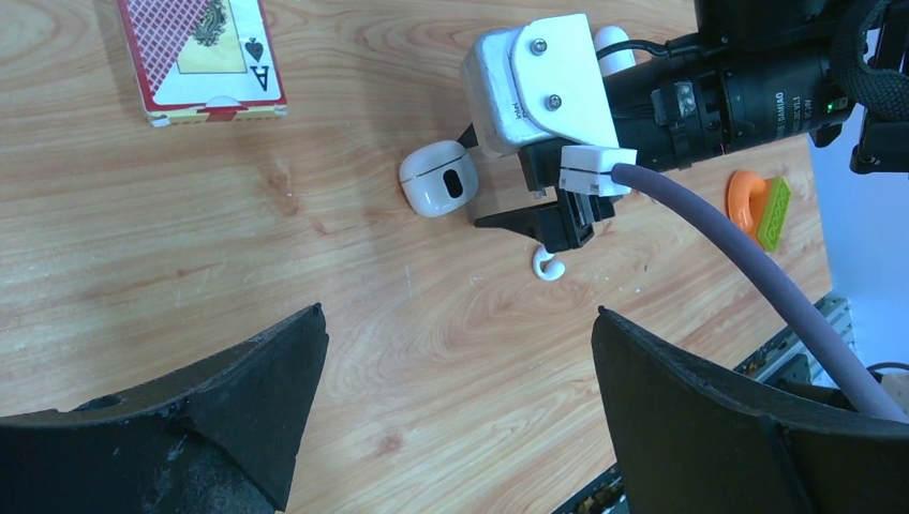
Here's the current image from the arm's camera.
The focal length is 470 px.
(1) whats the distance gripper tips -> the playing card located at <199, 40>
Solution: 19.7 centimeters
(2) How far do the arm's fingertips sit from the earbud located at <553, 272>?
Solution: 23.1 centimeters
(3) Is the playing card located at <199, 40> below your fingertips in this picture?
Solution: no
